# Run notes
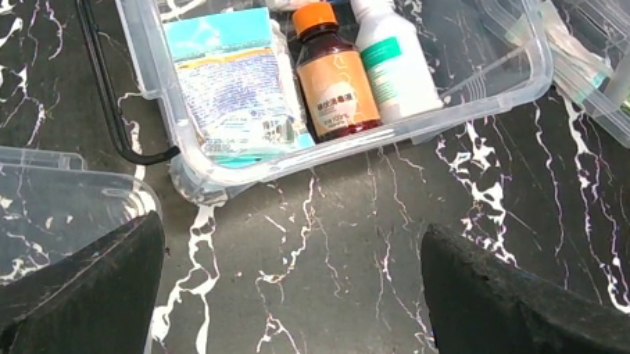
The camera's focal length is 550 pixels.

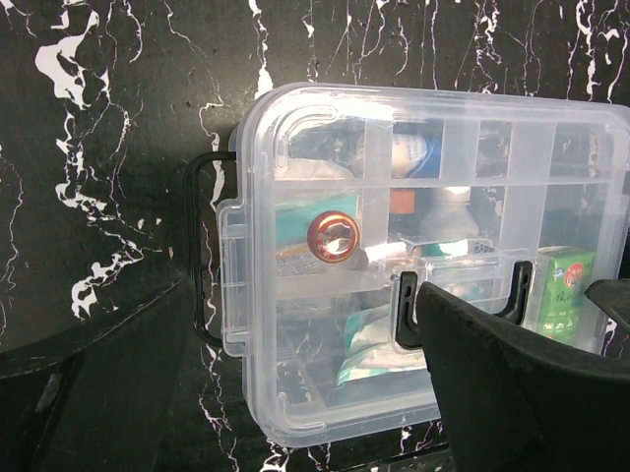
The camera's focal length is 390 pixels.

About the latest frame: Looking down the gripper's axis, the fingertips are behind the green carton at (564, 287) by 3.8cm.
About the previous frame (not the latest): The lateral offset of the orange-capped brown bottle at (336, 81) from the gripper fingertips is 2.7cm to the right.
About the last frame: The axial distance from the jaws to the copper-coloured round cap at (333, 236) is 3.3cm.
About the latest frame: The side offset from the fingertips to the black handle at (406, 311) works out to 4.9cm to the right.
